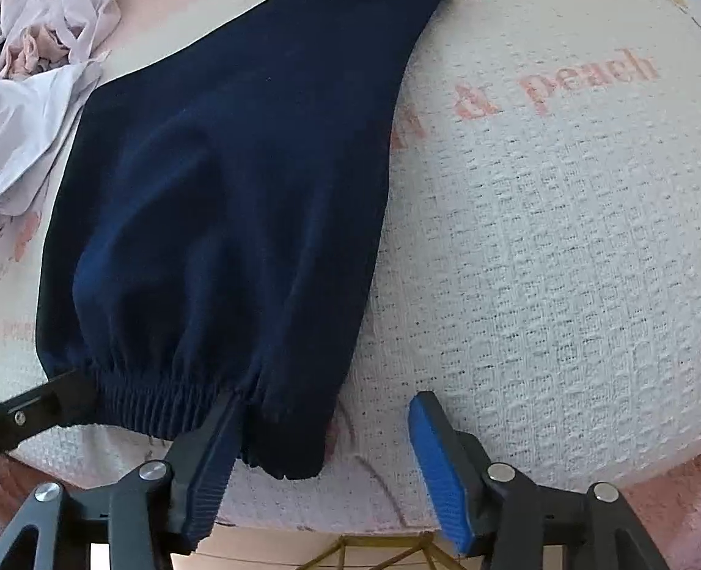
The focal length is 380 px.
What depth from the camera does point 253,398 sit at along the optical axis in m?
0.107

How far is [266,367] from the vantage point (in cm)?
10.8

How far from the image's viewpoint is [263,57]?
0.142 m

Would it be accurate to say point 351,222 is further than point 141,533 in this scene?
Yes

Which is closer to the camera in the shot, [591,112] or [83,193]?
[591,112]

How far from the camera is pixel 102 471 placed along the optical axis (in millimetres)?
126

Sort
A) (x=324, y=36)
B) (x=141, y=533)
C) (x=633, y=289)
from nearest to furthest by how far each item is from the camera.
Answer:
1. (x=141, y=533)
2. (x=633, y=289)
3. (x=324, y=36)

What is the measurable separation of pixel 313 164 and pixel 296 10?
0.097 meters

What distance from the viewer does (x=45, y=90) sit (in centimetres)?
20.3

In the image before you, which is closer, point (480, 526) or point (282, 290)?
point (480, 526)

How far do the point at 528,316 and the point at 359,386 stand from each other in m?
0.053

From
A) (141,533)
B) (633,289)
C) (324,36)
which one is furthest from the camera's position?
(324,36)

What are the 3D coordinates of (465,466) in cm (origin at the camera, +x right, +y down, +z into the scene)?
(2.6, 4.0, 7.4)

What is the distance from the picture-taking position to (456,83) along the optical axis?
0.123m

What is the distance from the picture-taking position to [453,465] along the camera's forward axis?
0.244ft

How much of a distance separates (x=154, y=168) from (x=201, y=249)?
51mm

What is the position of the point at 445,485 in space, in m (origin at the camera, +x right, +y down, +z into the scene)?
(0.022, 0.044, 0.074)

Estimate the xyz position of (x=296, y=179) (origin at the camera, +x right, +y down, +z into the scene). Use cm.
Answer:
(-1.8, -3.5, 12.2)

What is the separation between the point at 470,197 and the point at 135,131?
0.156 meters

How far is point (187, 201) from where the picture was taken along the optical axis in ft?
0.431

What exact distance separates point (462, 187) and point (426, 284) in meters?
0.034

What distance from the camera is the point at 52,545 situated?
1.59 inches

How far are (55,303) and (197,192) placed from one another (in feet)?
0.310
